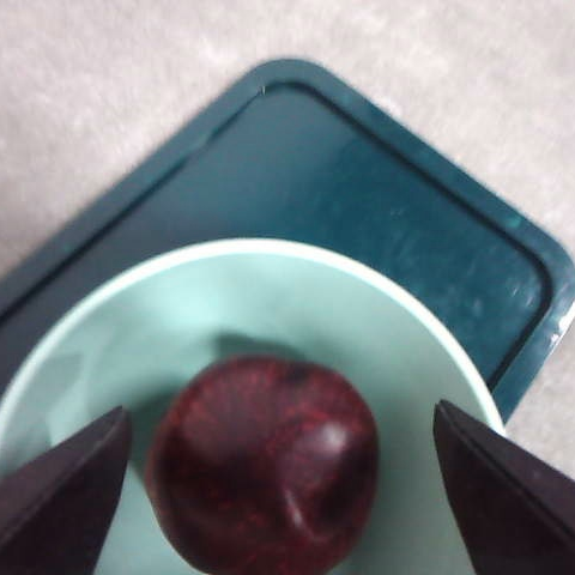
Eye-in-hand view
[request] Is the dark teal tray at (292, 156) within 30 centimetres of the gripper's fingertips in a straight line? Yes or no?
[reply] Yes
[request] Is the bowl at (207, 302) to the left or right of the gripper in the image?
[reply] Left
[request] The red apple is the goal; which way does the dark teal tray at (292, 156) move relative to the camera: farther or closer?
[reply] Closer
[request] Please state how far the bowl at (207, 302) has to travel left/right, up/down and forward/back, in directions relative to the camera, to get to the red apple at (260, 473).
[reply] 1.8 centimetres right; 3.9 centimetres down; 3.7 centimetres back
